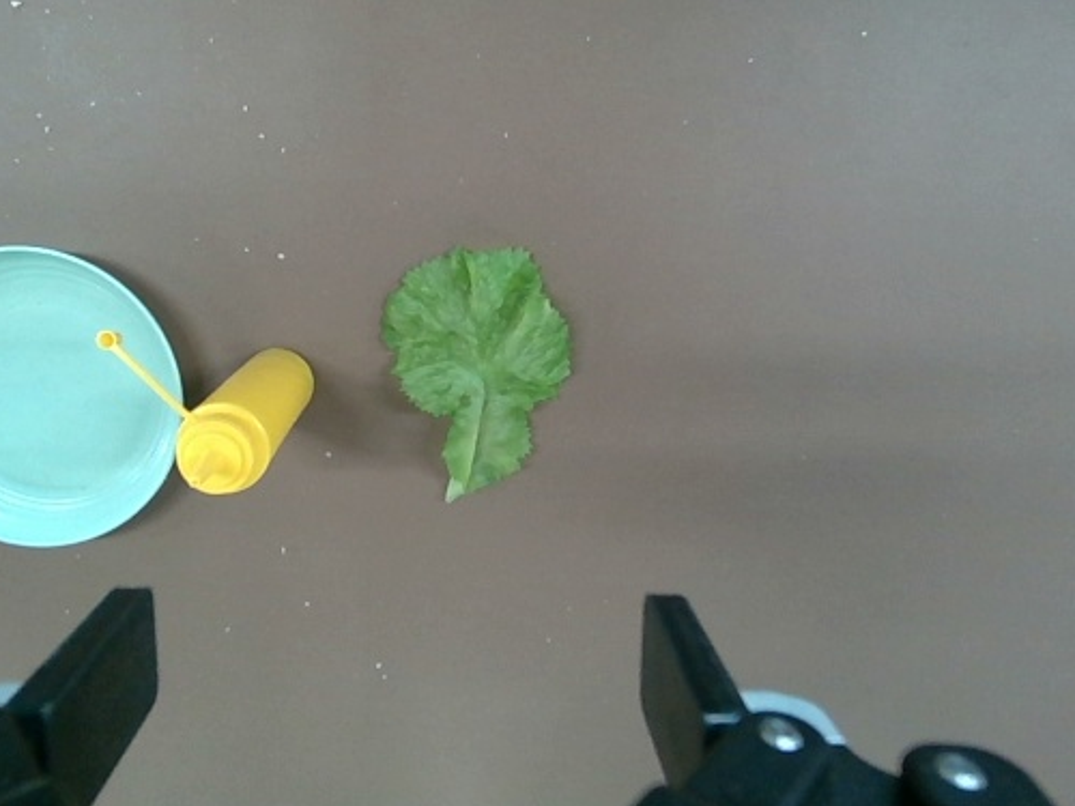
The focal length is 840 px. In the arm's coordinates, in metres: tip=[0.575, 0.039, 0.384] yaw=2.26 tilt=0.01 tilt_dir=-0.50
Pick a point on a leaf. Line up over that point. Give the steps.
Leaf: pixel (478, 351)
Where the gripper would land: (446, 333)
Error right in the picture ≈ 0.020 m
Error up in the picture ≈ -0.012 m
Picture right, in the arm's axes = (cos(yaw), sin(yaw)) = (cos(2.26), sin(2.26)) = (-0.636, 0.772)
Picture up, in the arm's axes = (-sin(yaw), cos(yaw)) = (-0.772, -0.636)
Move = error right * picture right + error up * picture up = 0.020 * (-0.636, 0.772) + (-0.012) * (-0.772, -0.636) = (-0.003, 0.023) m
Goal = tip + move = (0.575, 0.039) + (-0.003, 0.023) = (0.572, 0.062) m
Length of the move = sqrt((-0.003)^2 + 0.023^2) = 0.023 m
Already lined up (within 0.02 m)? 0.023 >= 0.02, so no
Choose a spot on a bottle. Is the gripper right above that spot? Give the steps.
Bottle: pixel (248, 420)
Where the gripper would land: (446, 333)
Error right in the picture ≈ -0.096 m
Error up in the picture ≈ -0.022 m
Picture right, in the arm's axes = (cos(yaw), sin(yaw)) = (cos(2.26), sin(2.26)) = (-0.636, 0.772)
Picture up, in the arm's axes = (-sin(yaw), cos(yaw)) = (-0.772, -0.636)
Move = error right * picture right + error up * picture up = -0.096 * (-0.636, 0.772) + (-0.022) * (-0.772, -0.636) = (0.078, -0.060) m
Goal = tip + move = (0.575, 0.039) + (0.078, -0.060) = (0.653, -0.021) m
Length of the move = sqrt(0.078^2 + (-0.060)^2) = 0.098 m
Lined up (within 0.02 m)? 0.098 >= 0.02, so no
